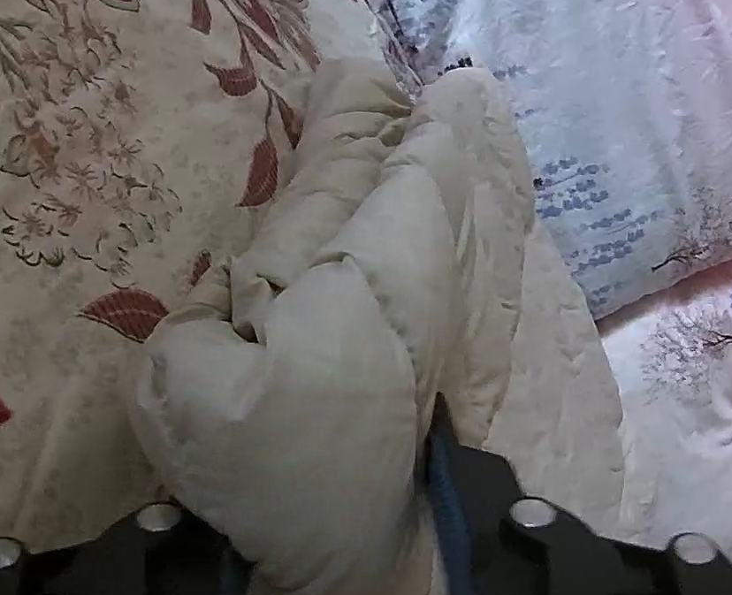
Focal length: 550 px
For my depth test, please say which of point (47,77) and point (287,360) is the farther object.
point (47,77)
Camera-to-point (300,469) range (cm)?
8.2 centimetres
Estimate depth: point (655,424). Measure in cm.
48.7 centimetres
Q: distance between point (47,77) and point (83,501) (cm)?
9.8 centimetres
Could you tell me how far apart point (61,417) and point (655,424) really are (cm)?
53.8 centimetres
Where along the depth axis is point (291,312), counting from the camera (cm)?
9.1 centimetres
